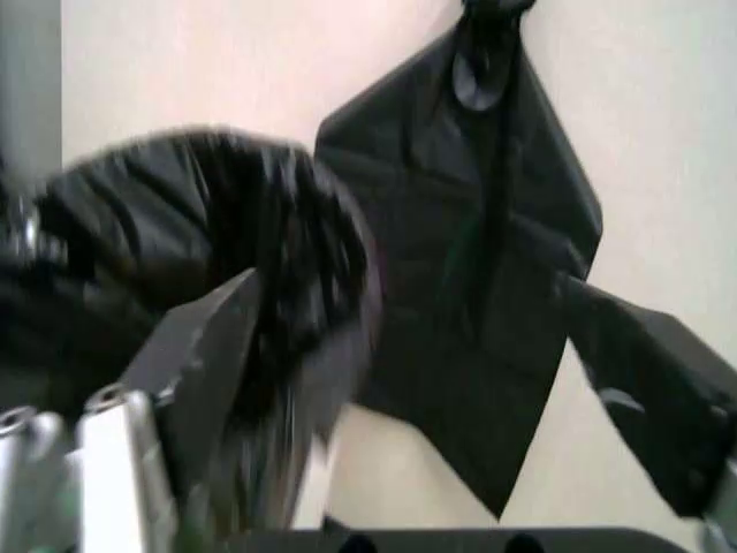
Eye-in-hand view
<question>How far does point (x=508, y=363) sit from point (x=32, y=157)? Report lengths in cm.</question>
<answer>106.1 cm.</answer>
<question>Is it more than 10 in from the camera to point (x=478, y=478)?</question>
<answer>Yes.</answer>
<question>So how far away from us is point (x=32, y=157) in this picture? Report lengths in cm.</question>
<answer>85.4 cm.</answer>
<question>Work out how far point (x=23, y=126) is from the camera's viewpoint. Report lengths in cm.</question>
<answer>84.2 cm.</answer>
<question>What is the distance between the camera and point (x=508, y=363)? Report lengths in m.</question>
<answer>0.385 m.</answer>
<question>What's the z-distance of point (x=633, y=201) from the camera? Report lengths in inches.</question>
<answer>14.5 in.</answer>
